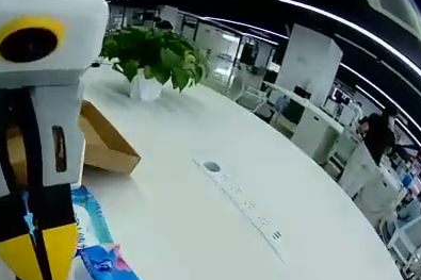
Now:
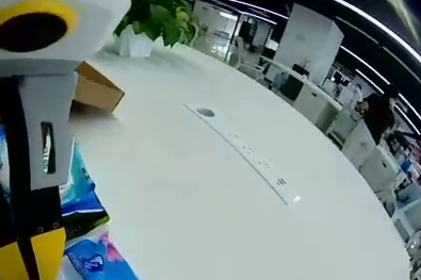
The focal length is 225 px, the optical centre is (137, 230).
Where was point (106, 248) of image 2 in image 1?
moved
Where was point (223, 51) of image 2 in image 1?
[226, 75]
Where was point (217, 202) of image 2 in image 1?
[220, 262]
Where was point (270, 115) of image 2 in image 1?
[271, 159]
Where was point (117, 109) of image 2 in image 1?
[134, 171]
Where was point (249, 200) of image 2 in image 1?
[247, 257]
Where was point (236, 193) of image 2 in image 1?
[235, 251]
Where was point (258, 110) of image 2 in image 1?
[260, 155]
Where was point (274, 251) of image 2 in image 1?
out of view
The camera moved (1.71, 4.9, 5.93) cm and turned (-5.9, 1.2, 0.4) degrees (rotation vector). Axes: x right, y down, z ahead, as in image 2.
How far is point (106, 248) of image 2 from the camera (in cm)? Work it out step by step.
In image 1: it moved, so can't triangulate
Depth: about 16.4 cm
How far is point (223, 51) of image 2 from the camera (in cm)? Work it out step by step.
In image 1: (226, 75)
Lens distortion: too large to triangulate
Depth: about 340.5 cm
